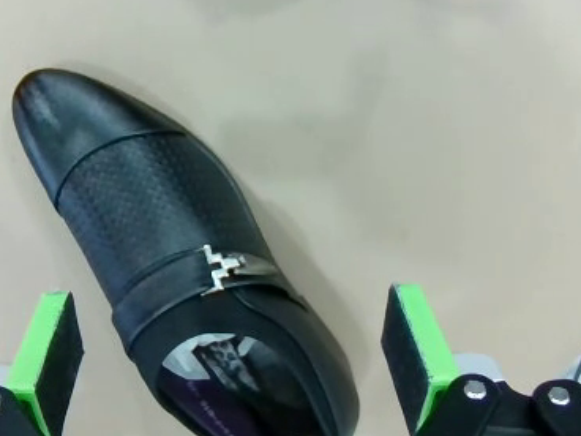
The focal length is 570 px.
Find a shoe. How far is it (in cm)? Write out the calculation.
Position in the image: (141, 158)
Opposite edges: (113, 316), (256, 226)
Size in the image = √((256 - 113)² + (316 - 226)²) = 169 px
Physical size ≈ 9.0 cm
Depth = focal length · physical size / size in the image = 570 · 9.0 / 169 = 30.4 cm
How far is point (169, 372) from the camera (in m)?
0.268
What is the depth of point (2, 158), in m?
0.354
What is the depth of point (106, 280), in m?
0.285
